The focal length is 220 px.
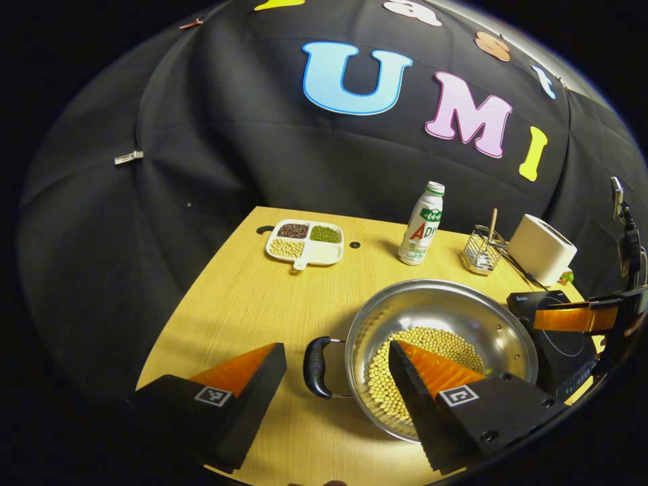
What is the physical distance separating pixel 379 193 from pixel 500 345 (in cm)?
60.1

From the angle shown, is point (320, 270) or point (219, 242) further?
point (219, 242)

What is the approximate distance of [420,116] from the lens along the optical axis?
519 millimetres

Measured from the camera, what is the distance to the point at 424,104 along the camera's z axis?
490 mm

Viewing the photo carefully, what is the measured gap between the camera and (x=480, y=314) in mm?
259

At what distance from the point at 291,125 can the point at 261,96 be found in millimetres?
140

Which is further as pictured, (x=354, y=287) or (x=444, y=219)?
(x=444, y=219)

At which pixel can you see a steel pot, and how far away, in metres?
(435, 307), 0.292 metres

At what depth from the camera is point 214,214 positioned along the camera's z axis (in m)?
0.640

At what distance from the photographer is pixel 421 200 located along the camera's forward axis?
0.398 meters

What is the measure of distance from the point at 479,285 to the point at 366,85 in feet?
2.233

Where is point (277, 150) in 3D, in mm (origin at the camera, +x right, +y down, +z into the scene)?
(-136, -303, 560)

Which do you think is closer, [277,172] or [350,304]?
[350,304]

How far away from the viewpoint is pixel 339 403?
0.183 metres

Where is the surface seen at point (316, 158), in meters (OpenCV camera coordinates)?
(-0.025, -0.285, 0.601)

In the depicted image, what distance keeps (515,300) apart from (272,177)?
2.315 ft

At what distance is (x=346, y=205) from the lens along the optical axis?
2.285 ft

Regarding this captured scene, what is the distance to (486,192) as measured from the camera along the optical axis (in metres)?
0.640

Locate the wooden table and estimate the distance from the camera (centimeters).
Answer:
(241, 303), 30.4 centimeters
